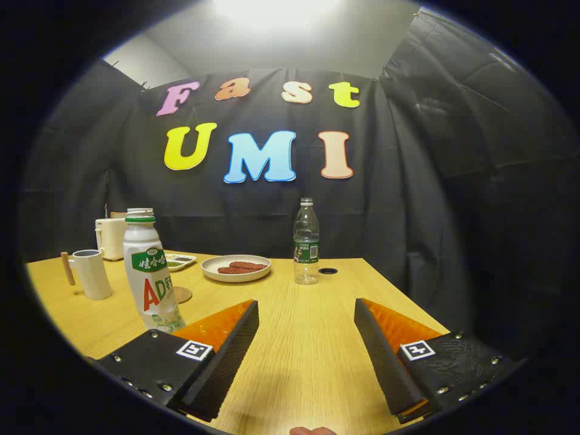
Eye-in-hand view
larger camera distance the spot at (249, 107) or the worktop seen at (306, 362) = The spot at (249, 107).
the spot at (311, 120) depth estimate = 34.0 inches.
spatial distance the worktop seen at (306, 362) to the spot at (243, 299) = 8.7 inches.
